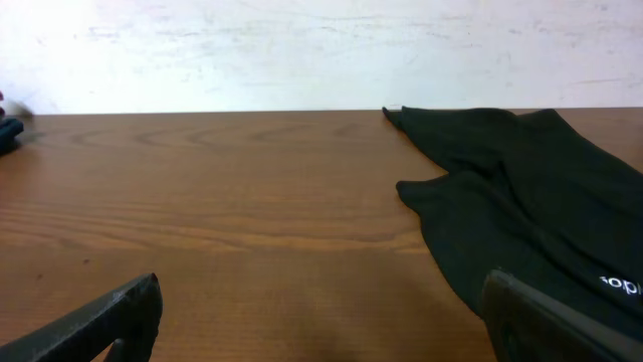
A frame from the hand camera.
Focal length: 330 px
If the gripper moved right, as seen from its wrist camera, would that carry it toward the small white logo near (624, 285)?
yes
Which way should the gripper move sideways to bump into the small white logo near (624, 285), left or right, from the camera's view?
right
